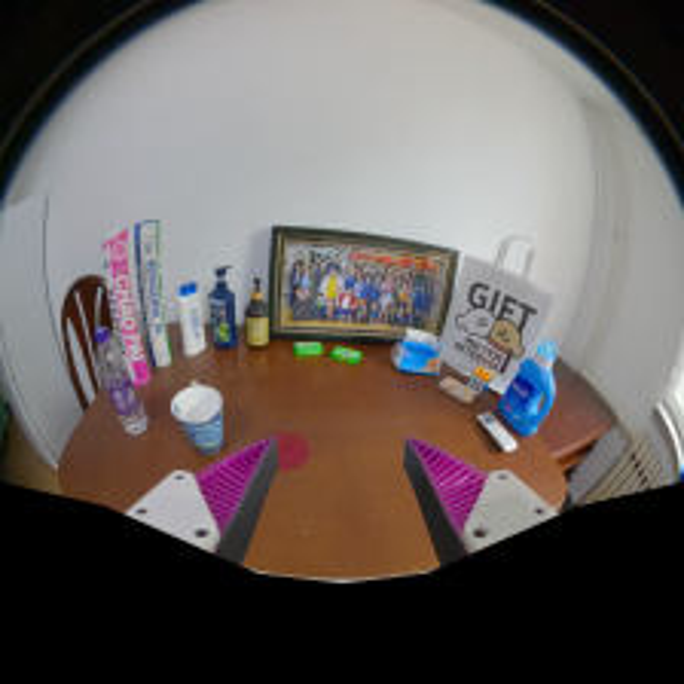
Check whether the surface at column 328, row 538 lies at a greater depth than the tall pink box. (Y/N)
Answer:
N.
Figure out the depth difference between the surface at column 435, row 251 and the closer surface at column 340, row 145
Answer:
145 millimeters.
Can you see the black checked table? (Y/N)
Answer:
N.
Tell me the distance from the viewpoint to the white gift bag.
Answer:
654 millimeters.
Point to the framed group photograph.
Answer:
column 361, row 288
